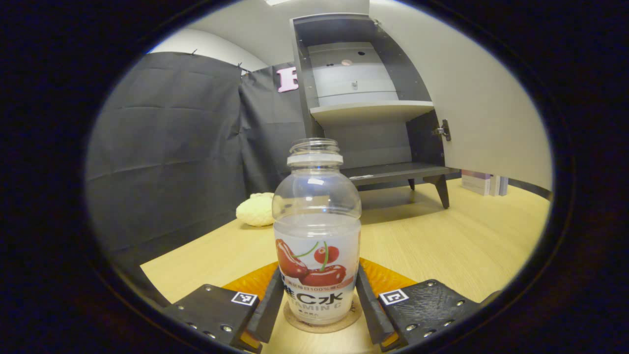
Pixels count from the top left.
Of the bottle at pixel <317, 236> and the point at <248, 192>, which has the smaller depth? bottle at pixel <317, 236>
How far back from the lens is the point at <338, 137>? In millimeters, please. 573
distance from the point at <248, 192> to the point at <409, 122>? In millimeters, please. 1084
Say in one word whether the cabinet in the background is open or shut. Open
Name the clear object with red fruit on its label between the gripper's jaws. It is a clear plastic bottle.
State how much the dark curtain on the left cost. Can't tell from the photo.
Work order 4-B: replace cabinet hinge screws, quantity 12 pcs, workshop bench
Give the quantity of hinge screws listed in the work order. 12 pcs
